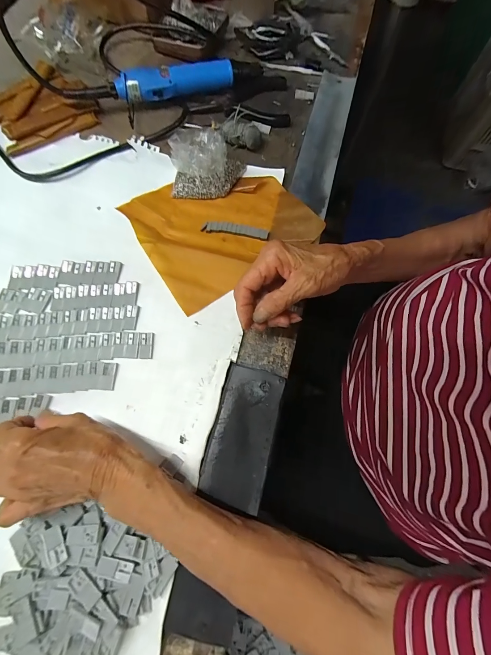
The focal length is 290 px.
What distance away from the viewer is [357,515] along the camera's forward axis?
36.0 cm

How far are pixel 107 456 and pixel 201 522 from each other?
0.09 m

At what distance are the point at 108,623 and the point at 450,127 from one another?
1.57m

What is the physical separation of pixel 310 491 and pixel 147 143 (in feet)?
1.71

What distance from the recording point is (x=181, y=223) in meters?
0.36

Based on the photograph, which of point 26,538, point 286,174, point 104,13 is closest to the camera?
point 26,538

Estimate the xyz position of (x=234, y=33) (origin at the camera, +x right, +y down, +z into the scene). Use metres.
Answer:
(-0.017, -0.490, 0.477)

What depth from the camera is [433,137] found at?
111.4 cm

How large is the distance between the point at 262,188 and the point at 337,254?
17.9cm

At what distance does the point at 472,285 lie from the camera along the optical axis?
0.781 feet

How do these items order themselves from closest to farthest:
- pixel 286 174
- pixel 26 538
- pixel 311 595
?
pixel 311 595, pixel 26 538, pixel 286 174

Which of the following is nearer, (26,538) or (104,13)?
(26,538)

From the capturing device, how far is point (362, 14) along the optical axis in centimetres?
50.8

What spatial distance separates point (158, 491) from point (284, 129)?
0.47 meters

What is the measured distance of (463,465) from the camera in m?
0.21

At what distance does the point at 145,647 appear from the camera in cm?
23.2

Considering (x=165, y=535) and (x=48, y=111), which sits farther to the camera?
(x=48, y=111)

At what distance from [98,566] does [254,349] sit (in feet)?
0.74

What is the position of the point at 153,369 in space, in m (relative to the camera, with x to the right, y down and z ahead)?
(-0.095, 0.043, 0.306)

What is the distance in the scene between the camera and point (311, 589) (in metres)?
0.19

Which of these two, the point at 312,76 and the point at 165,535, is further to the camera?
the point at 312,76

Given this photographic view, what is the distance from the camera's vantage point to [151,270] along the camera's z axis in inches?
13.04

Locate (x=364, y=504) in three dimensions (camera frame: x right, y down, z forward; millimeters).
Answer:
(149, 222, 367)
